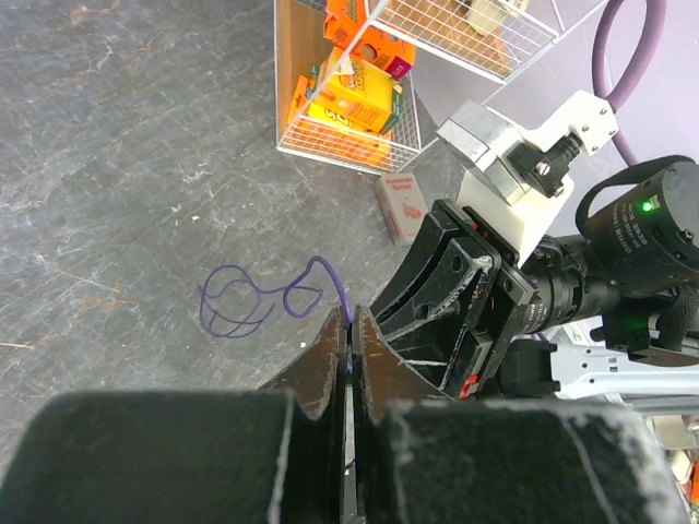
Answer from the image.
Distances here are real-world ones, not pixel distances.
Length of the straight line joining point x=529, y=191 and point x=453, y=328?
That's roughly 8.0 centimeters.
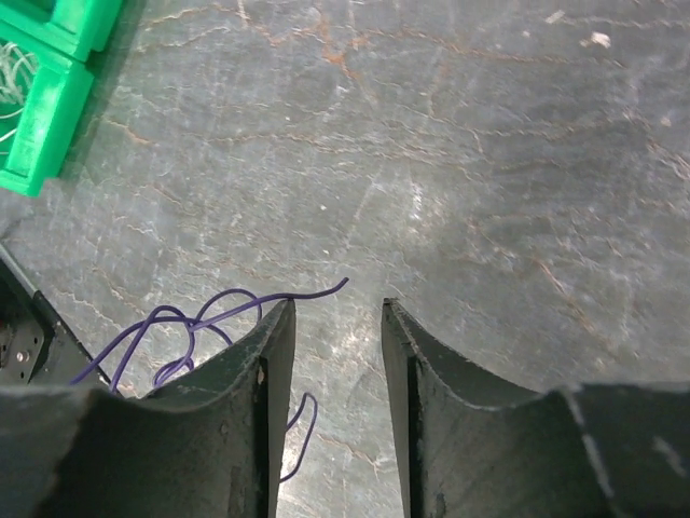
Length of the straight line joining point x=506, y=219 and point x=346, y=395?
That's roughly 12.9 centimeters.
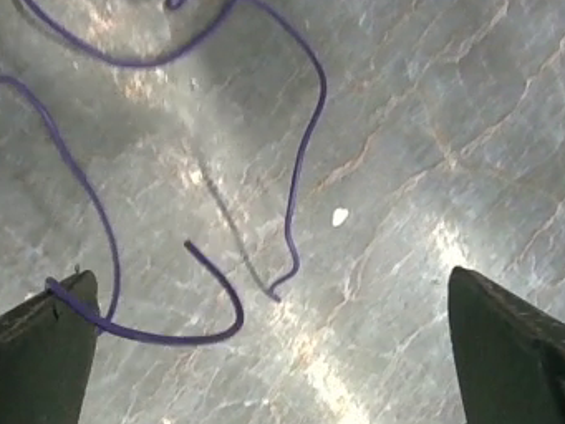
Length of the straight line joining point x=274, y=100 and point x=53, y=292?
That's roughly 10.9 centimeters.
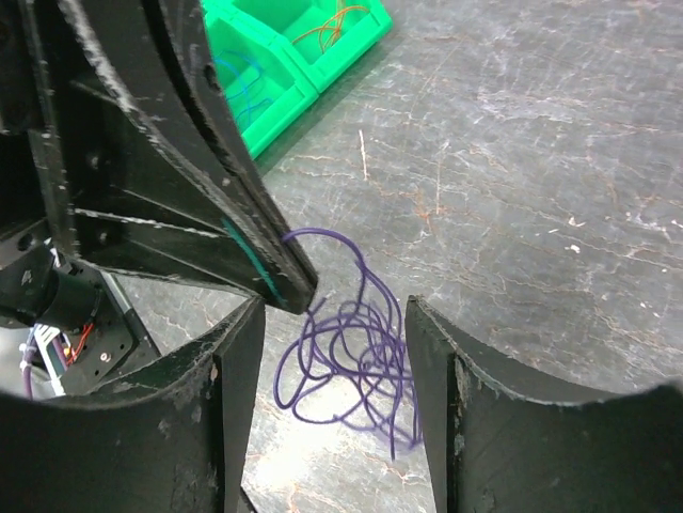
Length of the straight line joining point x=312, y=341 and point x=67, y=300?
That's roughly 28.6 centimeters.
